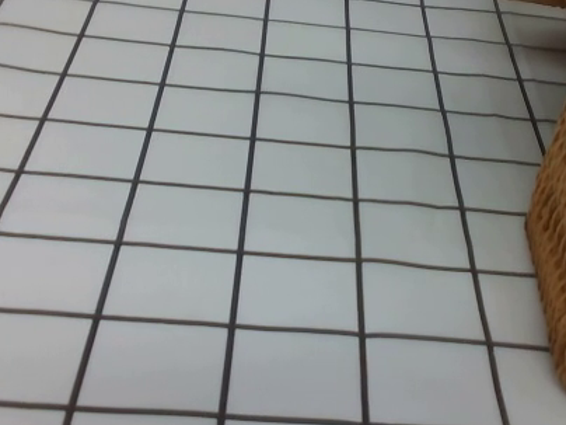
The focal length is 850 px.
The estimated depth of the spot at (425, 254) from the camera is 43 centimetres.
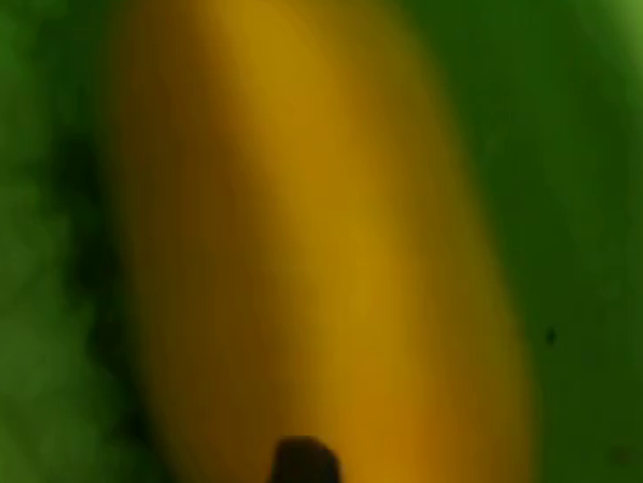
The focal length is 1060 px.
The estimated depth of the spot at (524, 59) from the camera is 18 centimetres.
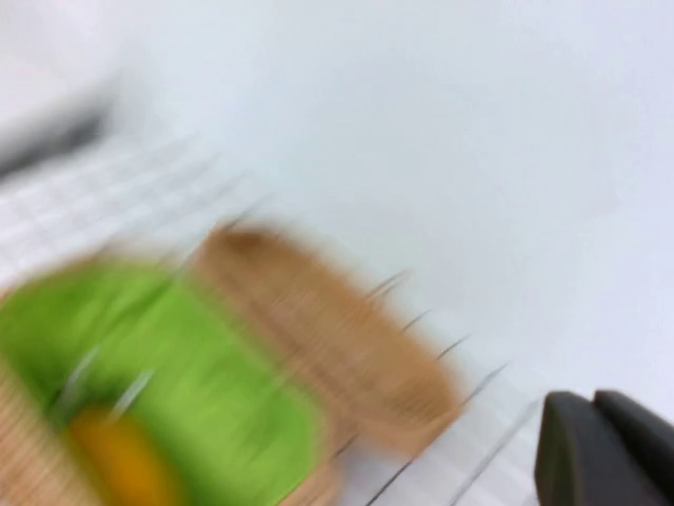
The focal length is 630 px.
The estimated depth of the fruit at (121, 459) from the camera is 46 centimetres.
